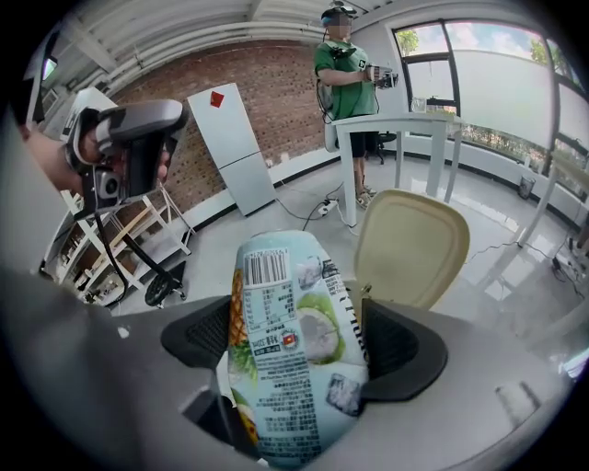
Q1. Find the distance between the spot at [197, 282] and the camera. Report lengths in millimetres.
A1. About 1014mm.

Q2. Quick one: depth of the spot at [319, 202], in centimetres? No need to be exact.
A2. About 148cm.

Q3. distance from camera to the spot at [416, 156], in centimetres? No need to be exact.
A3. About 195cm.

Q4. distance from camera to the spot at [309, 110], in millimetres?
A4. About 1936mm.

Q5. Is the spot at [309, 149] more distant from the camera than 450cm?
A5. No.

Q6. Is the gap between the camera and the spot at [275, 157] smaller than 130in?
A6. Yes.

